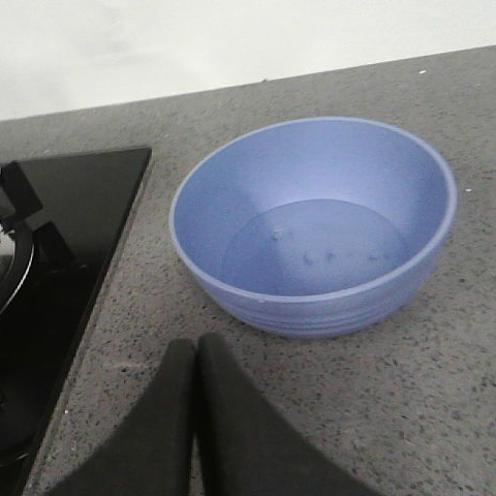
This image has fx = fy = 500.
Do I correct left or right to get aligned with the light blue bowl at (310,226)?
right
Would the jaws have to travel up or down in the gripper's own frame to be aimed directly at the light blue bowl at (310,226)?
down
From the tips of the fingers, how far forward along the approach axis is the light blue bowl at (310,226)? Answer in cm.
approximately 21.5cm
